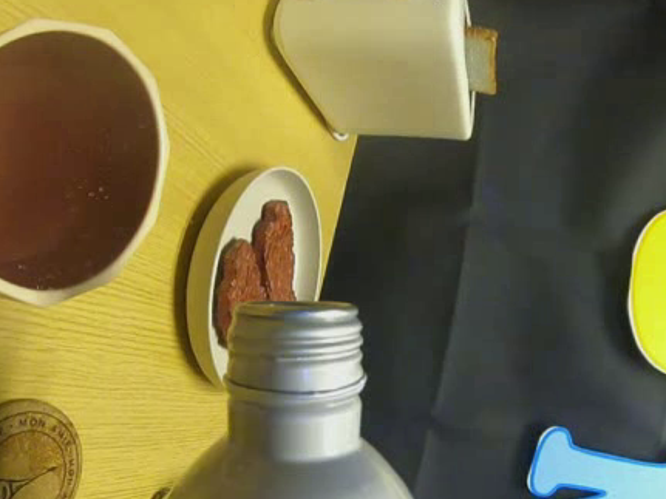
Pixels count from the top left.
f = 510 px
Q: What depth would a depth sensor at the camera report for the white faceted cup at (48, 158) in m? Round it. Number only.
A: 0.16
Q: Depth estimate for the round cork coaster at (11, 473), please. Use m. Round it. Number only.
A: 0.19
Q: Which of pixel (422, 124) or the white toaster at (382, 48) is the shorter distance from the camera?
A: white toaster at (382, 48)
